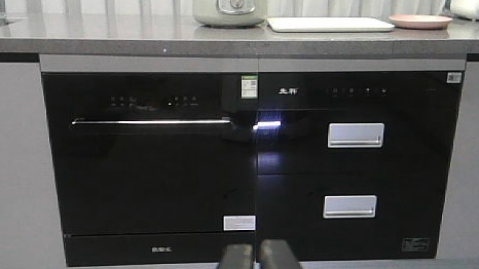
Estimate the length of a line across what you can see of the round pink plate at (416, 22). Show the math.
Physical size ≈ 18.1 cm
Edges: (391, 22), (450, 22)
Apparent size = 450 − 391 = 59 px
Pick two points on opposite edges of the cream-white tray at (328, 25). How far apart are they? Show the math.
Physical size ≈ 39.5 cm
Edges: (267, 25), (394, 25)
Apparent size = 394 − 267 = 127 px
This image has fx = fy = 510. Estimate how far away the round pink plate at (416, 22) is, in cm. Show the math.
Depth = focal length × physical size ÷ apparent size = 510 × 18.1 ÷ 59 = 156.5 cm
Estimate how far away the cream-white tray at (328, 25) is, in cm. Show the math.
Depth = focal length × physical size ÷ apparent size = 510 × 39.5 ÷ 127 = 158.6 cm
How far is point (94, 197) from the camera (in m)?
1.517
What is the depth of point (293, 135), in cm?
149.8
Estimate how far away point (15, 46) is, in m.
1.354
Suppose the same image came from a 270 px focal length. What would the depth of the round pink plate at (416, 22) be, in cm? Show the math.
Depth = focal length × physical size ÷ apparent size = 270 × 18.1 ÷ 59 = 82.8 cm
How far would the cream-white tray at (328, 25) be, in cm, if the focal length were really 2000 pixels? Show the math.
Depth = focal length × physical size ÷ apparent size = 2000 × 39.5 ÷ 127 = 622.0 cm
